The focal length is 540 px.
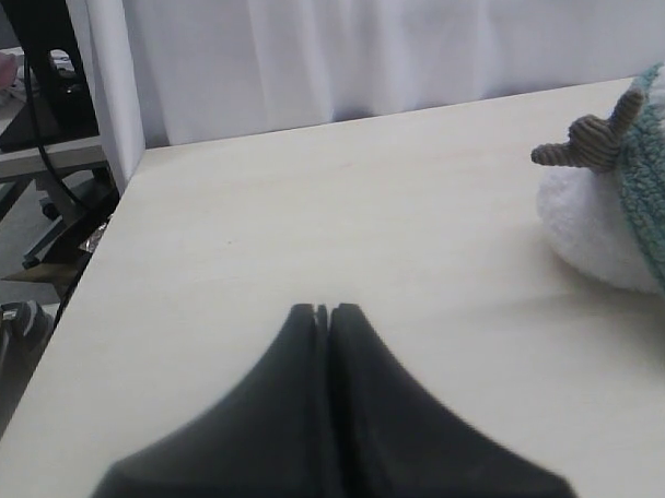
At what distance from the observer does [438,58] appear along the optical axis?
638 millimetres

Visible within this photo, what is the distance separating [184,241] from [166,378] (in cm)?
16.3

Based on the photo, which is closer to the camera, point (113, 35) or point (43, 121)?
point (113, 35)

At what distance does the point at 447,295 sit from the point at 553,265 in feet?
0.278

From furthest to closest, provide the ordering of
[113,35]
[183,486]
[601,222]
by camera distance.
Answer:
[113,35] → [601,222] → [183,486]

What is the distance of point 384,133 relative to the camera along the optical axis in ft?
2.066

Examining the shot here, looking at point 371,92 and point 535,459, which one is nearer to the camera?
point 535,459

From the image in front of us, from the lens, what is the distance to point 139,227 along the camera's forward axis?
1.733 feet

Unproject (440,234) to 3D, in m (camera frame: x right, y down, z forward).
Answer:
(0.091, -0.013, 0.456)

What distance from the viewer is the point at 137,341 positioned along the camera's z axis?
1.313ft

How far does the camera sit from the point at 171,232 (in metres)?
0.515

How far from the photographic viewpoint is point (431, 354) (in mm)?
353

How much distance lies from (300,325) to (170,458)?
47mm

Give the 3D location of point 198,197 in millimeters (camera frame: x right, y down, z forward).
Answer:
(-140, -55, 563)

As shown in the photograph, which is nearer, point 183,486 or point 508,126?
point 183,486

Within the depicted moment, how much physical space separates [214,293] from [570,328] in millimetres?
261

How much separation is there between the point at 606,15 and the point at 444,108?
214 millimetres

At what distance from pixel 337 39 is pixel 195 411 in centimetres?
44.1

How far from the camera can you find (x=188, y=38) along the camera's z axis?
587 mm

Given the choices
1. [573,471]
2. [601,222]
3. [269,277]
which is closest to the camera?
[573,471]

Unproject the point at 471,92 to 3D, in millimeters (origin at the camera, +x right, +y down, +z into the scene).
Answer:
(175, -197, 669)

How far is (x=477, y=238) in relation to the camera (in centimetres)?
44.4

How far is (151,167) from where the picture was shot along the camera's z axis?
63.3 cm
